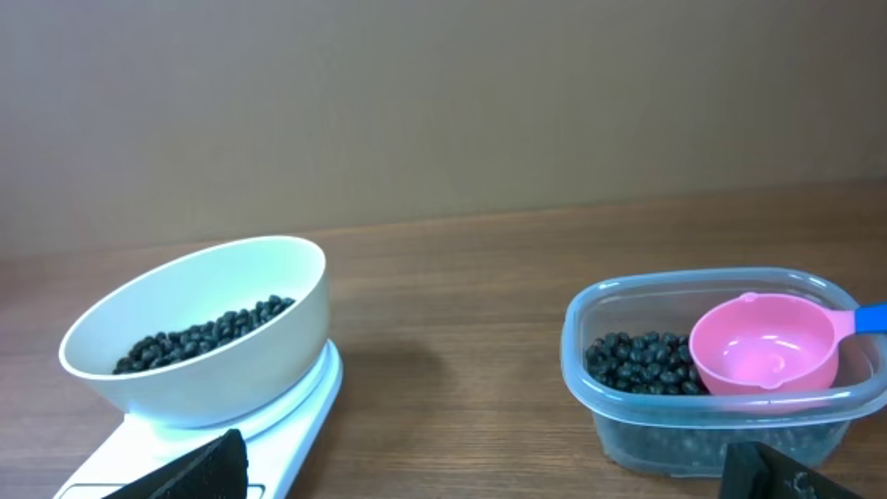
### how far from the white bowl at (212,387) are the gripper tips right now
9.8 inches

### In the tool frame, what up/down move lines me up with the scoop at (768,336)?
down by 3.3 inches

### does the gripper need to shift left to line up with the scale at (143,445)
yes

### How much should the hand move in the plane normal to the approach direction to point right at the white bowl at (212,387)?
left by 6.3 inches; down by 4.1 inches

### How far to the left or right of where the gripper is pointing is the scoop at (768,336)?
right by 6.4 inches

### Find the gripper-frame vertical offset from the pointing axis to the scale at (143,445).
down by 6.5 inches

